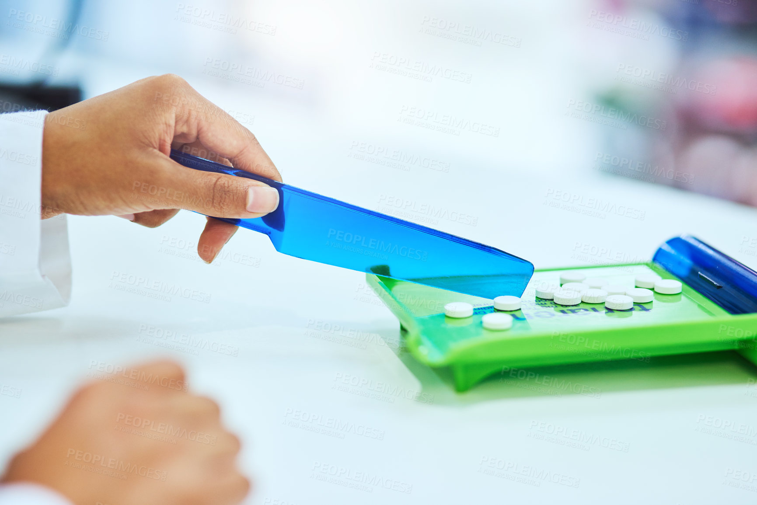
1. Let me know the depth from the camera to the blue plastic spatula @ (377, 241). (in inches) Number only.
19.0
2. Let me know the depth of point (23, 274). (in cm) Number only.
49.2
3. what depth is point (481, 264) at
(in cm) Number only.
49.4
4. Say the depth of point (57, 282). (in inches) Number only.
20.4
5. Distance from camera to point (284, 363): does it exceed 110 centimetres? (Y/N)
N
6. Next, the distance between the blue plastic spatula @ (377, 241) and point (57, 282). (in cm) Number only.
17.2
